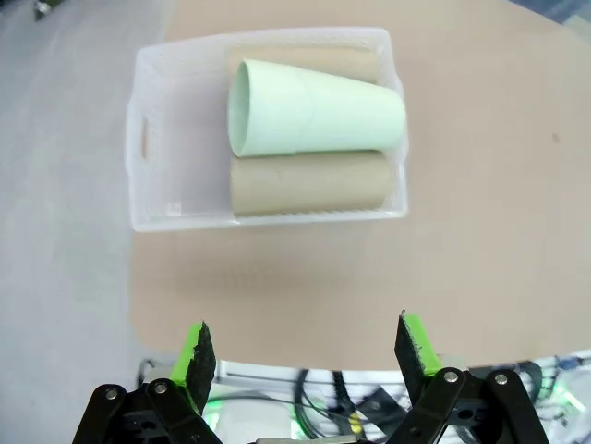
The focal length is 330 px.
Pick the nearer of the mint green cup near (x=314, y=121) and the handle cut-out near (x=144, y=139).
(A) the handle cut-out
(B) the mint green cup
B
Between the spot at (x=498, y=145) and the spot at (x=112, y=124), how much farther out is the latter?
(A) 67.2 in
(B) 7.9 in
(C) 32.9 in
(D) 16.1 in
C
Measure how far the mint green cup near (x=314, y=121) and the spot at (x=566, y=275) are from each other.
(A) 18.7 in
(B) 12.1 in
A
